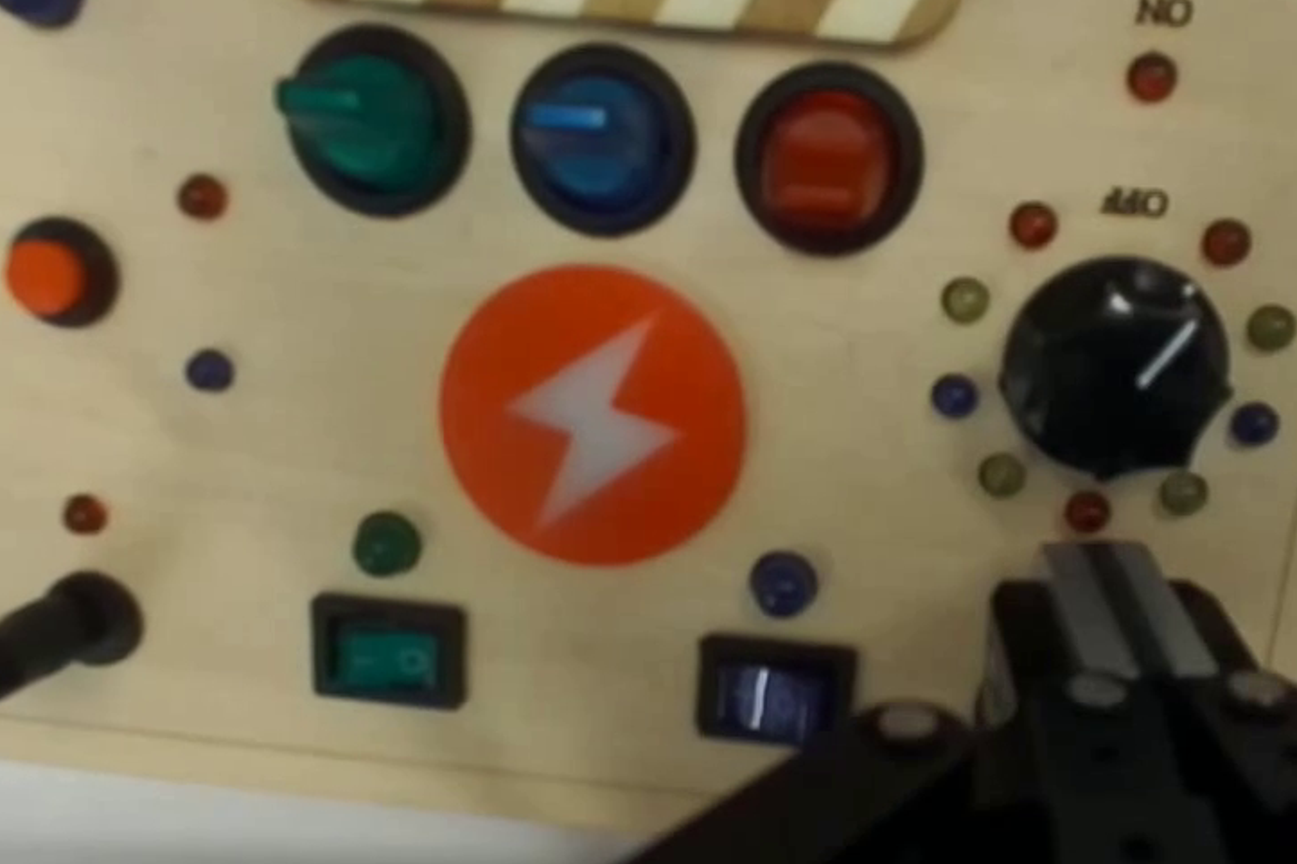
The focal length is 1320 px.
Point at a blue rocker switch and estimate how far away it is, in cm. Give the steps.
Pixel: (775, 697)
Opposite edges: (697, 684), (852, 701)
Apparent span = sqrt((852 - 697)**2 + (701 - 684)**2) = 156 px
Actual span ~ 2.1 cm
Distance from the camera = focal length * actual span / apparent span = 1320 * 2.1 / 156 = 17.8 cm
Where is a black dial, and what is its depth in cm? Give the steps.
Pixel: (1116, 365)
Opposite edges: (1055, 461), (1178, 271)
Apparent span = sqrt((1178 - 1055)**2 + (461 - 271)**2) = 226 px
Actual span ~ 2.6 cm
Distance from the camera = focal length * actual span / apparent span = 1320 * 2.6 / 226 = 15.2 cm
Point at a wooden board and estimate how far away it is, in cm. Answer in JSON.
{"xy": [864, 378], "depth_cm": 16.4}
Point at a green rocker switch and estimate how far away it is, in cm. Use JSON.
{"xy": [388, 651], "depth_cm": 18.0}
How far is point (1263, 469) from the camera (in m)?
0.164
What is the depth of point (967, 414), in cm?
16.4
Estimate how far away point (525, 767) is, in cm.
18.5
